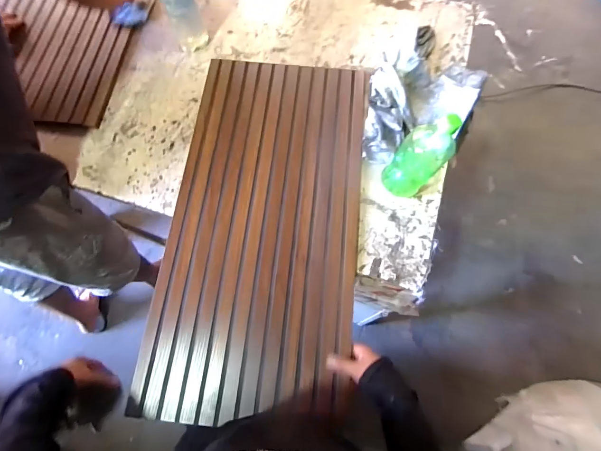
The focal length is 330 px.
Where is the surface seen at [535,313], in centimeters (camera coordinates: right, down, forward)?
(103.5, 38.8, 145.1)

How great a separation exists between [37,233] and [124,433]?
0.975 m

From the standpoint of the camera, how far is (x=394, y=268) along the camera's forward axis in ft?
2.121

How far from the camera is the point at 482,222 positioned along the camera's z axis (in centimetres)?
151.1

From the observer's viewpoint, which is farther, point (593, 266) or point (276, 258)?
point (593, 266)

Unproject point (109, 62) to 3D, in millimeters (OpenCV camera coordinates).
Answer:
(-467, -398, 806)

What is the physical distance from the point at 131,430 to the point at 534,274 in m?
1.812

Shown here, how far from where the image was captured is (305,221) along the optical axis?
66.2 centimetres

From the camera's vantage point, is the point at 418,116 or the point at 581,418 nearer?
the point at 418,116

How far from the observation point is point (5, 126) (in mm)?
574

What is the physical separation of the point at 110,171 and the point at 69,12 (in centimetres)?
46.6

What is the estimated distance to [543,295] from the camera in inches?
58.09

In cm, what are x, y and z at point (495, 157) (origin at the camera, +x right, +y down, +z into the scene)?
(99.4, -34.4, 167.5)

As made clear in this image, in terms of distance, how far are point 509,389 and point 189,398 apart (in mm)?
1377

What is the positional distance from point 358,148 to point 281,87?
0.237 metres

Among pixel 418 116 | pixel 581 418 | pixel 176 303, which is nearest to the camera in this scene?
pixel 176 303

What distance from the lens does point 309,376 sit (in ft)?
1.868

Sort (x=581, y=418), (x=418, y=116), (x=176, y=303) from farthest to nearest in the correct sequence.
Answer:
(x=581, y=418), (x=418, y=116), (x=176, y=303)

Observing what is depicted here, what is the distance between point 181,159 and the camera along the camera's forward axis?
71.7 cm

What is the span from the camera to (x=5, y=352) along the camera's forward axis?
1333mm

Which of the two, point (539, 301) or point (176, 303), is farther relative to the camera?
point (539, 301)

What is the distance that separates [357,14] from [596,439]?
145.5 centimetres

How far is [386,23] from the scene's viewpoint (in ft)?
2.795
